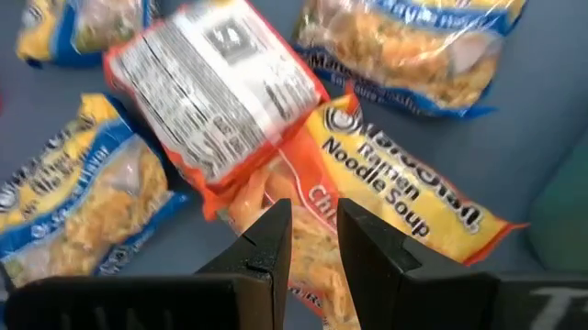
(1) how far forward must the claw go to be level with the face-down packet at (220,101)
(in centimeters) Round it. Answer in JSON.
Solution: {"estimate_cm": 9}
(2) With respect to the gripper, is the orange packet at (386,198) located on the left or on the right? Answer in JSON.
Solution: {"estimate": "right"}
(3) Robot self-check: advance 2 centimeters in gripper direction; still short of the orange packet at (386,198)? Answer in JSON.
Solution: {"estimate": true}
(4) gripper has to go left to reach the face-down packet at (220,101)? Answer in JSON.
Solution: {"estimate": true}
